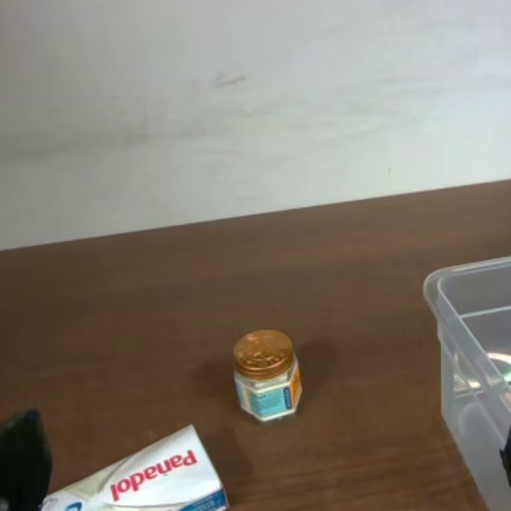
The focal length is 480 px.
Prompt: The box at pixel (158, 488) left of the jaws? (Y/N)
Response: Y

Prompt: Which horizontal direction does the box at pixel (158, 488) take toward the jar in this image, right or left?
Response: Right

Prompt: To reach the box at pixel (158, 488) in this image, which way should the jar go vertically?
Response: Down

